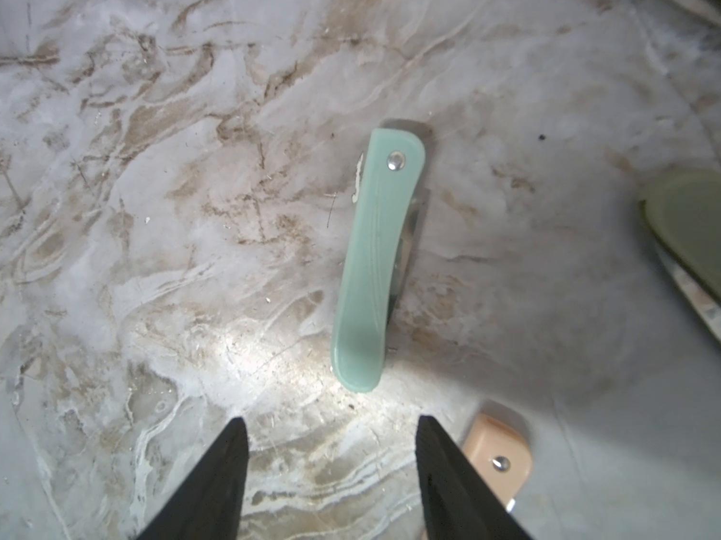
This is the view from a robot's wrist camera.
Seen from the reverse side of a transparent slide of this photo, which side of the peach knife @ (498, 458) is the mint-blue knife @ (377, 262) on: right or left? Right
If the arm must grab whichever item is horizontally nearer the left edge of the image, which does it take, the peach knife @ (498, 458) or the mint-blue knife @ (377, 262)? The mint-blue knife
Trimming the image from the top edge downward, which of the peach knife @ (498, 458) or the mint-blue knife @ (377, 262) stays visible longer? The peach knife
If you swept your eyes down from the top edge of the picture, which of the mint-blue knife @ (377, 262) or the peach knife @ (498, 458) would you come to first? The mint-blue knife
